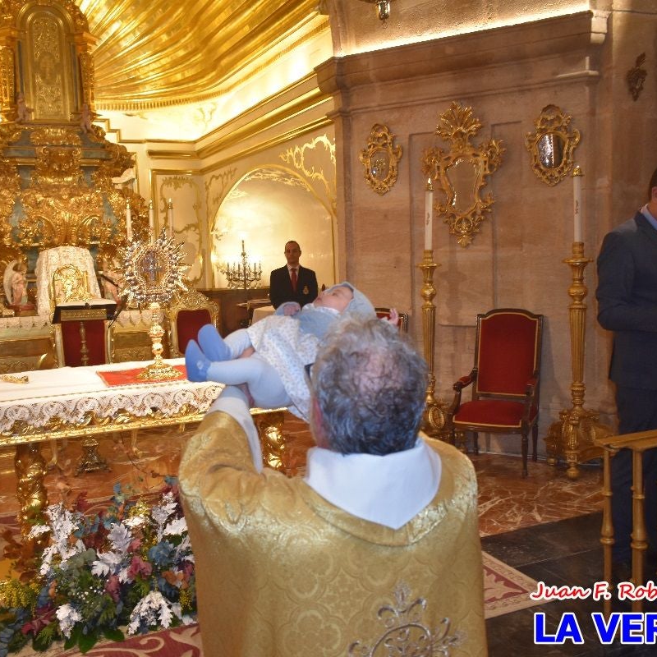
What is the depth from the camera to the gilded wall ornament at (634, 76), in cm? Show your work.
Opposite edges: (645, 53), (632, 99)
Real span across the view ≈ 36.5 cm
Span in the image = √((645 − 632)² + (99 − 53)²) = 48 px
Focal length ≈ 690 px
Distance = focal length × real span / span in the image = 690 × 36.5 / 48 = 524.7 cm
